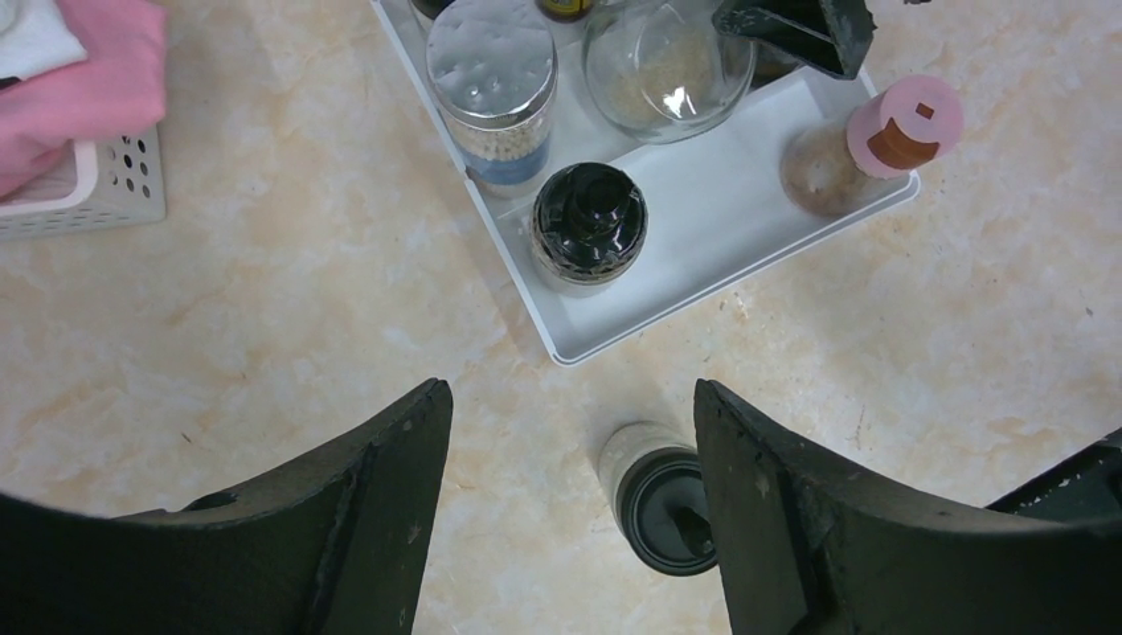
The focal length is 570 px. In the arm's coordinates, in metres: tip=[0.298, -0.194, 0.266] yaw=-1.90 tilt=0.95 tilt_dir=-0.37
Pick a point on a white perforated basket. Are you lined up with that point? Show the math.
White perforated basket: pixel (78, 199)
Spot straight below the gripper: (553, 375)
Gap right in the picture ≈ -0.256 m
Gap up in the picture ≈ 0.095 m
Picture right, in the arm's axes = (cos(yaw), sin(yaw)) = (cos(-1.90), sin(-1.90)) = (-0.323, -0.946)
Picture up, in the arm's axes = (-sin(yaw), cos(yaw)) = (0.946, -0.323)
Move = gap right × picture right + gap up × picture up = -0.256 × (-0.323, -0.946) + 0.095 × (0.946, -0.323) = (0.173, 0.211) m
New position = tip + move = (0.298, -0.194) + (0.173, 0.211) = (0.471, 0.017) m
Distance to move = √(0.173² + 0.211²) = 0.273 m
Lined up (within 0.02 m)? 0.273 ≥ 0.02, so no
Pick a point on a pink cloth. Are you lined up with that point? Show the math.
Pink cloth: pixel (106, 80)
Spot straight below the gripper: (553, 375)
Gap right in the picture ≈ -0.231 m
Gap up in the picture ≈ 0.153 m
Picture right, in the arm's axes = (cos(yaw), sin(yaw)) = (cos(-1.90), sin(-1.90)) = (-0.323, -0.946)
Picture up, in the arm's axes = (-sin(yaw), cos(yaw)) = (0.946, -0.323)
Move = gap right × picture right + gap up × picture up = -0.231 × (-0.323, -0.946) + 0.153 × (0.946, -0.323) = (0.219, 0.169) m
New position = tip + move = (0.298, -0.194) + (0.219, 0.169) = (0.517, -0.025) m
Distance to move = √(0.219² + 0.169²) = 0.277 m
Lined up (within 0.02 m)? 0.277 ≥ 0.02, so no
